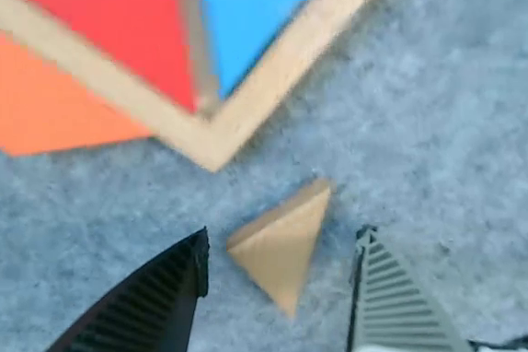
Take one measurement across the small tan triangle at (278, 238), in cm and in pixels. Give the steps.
Physical size ≈ 2.2 cm
Edge pixels: (241, 227), (314, 249)
Size in the image = √((314 - 241)² + (249 - 227)²) = 76 px
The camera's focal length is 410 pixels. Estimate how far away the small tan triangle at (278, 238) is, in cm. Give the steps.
Distance = focal length × physical size / size in the image = 410 × 2.2 / 76 = 11.9 cm
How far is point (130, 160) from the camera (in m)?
0.111
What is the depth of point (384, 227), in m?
0.124
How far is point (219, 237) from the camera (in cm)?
12.4
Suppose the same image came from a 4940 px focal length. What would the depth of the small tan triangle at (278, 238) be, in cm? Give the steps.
Distance = focal length × physical size / size in the image = 4940 × 2.2 / 76 = 143.0 cm
